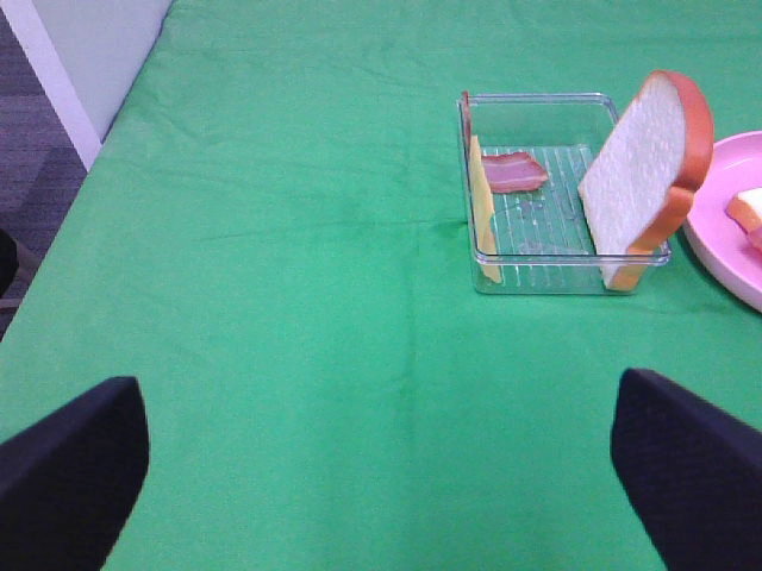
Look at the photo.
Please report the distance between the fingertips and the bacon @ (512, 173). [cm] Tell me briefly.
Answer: 42.7 centimeters in a straight line.
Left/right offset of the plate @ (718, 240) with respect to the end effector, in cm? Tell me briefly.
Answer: Around 26.8 centimeters to the right.
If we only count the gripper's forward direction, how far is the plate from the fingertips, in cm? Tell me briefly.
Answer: Roughly 32.9 centimeters.
